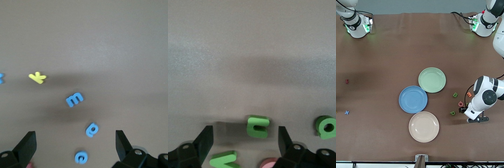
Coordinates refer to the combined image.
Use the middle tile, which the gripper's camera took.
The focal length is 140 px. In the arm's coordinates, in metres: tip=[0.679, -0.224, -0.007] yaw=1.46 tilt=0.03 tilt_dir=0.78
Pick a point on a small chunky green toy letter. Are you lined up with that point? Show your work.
Small chunky green toy letter: pixel (258, 126)
Spot straight below the gripper: (245, 136)
Offset right in the picture ~ 0.016 m
Offset up in the picture ~ 0.012 m
Picture right, in the arm's axes = (cos(yaw), sin(yaw)) = (cos(1.46), sin(1.46)) = (0.111, 0.994)
Picture up, in the arm's axes = (-sin(yaw), cos(yaw)) = (-0.994, 0.111)
Move = offset right * picture right + offset up * picture up = 0.016 * (0.111, 0.994) + 0.012 * (-0.994, 0.111) = (-0.010, 0.017) m
New position = tip + move = (0.679, -0.224) + (-0.010, 0.017) = (0.669, -0.207) m
Distance to move = sqrt((-0.010)**2 + 0.017**2) = 0.01972 m
Lined up (within 0.02 m)? 0.01972 < 0.02, so yes
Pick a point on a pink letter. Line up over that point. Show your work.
Pink letter: pixel (268, 163)
Spot straight below the gripper: (245, 136)
Offset right in the picture ~ 0.027 m
Offset up in the picture ~ -0.030 m
Picture right, in the arm's axes = (cos(yaw), sin(yaw)) = (cos(1.46), sin(1.46)) = (0.111, 0.994)
Picture up, in the arm's axes = (-sin(yaw), cos(yaw)) = (-0.994, 0.111)
Move = offset right * picture right + offset up * picture up = 0.027 * (0.111, 0.994) + (-0.030) * (-0.994, 0.111) = (0.033, 0.024) m
New position = tip + move = (0.679, -0.224) + (0.033, 0.024) = (0.712, -0.200) m
Distance to move = sqrt(0.033**2 + 0.024**2) = 0.041 m
Lined up already (within 0.02 m)? 0.041 >= 0.02, so no
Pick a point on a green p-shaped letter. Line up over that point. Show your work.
Green p-shaped letter: pixel (330, 128)
Spot straight below the gripper: (245, 136)
Offset right in the picture ~ 0.100 m
Offset up in the picture ~ 0.009 m
Picture right, in the arm's axes = (cos(yaw), sin(yaw)) = (cos(1.46), sin(1.46)) = (0.111, 0.994)
Picture up, in the arm's axes = (-sin(yaw), cos(yaw)) = (-0.994, 0.111)
Move = offset right * picture right + offset up * picture up = 0.100 * (0.111, 0.994) + 0.009 * (-0.994, 0.111) = (0.002, 0.100) m
New position = tip + move = (0.679, -0.224) + (0.002, 0.100) = (0.681, -0.124) m
Distance to move = sqrt(0.002**2 + 0.100**2) = 0.100 m
Lined up already (within 0.02 m)? 0.100 >= 0.02, so no
